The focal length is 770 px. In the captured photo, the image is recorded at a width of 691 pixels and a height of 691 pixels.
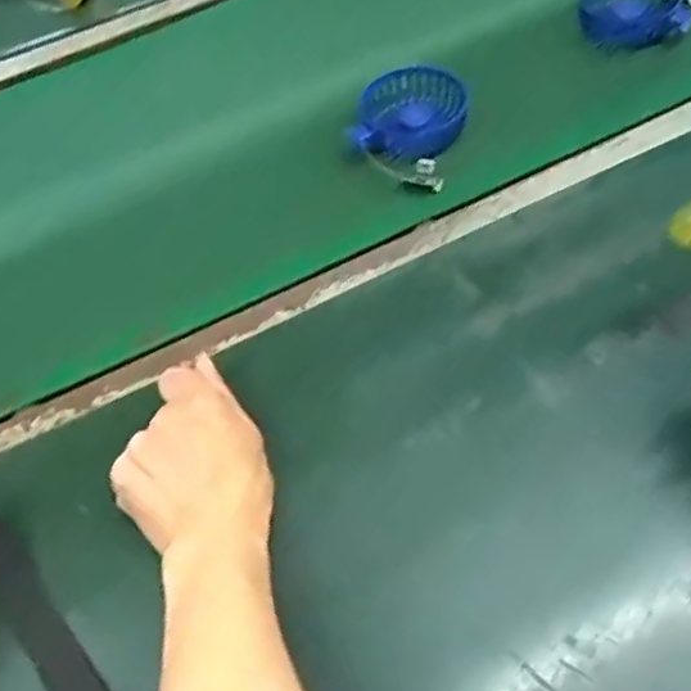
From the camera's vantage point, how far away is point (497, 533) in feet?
1.487

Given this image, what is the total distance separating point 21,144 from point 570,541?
95.4 centimetres

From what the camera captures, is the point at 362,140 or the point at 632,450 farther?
the point at 362,140

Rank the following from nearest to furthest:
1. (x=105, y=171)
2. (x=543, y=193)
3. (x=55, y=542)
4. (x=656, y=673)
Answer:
1. (x=656, y=673)
2. (x=55, y=542)
3. (x=543, y=193)
4. (x=105, y=171)

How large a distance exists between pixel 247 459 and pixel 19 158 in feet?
2.673

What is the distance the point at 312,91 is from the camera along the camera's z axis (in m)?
1.107

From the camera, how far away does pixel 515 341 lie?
0.508 m

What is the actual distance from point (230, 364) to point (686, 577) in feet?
0.986

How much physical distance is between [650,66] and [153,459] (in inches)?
22.20

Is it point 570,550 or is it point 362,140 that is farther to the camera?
point 362,140

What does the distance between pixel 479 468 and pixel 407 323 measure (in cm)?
11.6

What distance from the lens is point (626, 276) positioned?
52.7 centimetres

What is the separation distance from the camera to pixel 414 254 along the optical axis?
56.7cm

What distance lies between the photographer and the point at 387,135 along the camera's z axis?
0.617 metres

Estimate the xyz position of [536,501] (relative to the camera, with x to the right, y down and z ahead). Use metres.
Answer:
(0.114, 0.093, 0.457)

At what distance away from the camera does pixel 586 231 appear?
1.820 ft

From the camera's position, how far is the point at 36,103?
1.076m

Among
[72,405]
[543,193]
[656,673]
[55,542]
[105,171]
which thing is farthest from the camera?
[105,171]

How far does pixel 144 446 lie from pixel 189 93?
0.784 m

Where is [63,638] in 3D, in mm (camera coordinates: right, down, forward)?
(-157, 164, 439)

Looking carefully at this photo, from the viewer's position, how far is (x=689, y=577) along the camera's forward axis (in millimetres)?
435

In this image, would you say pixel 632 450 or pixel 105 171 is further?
pixel 105 171

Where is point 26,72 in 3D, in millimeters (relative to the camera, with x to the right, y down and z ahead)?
(-328, -281, 793)
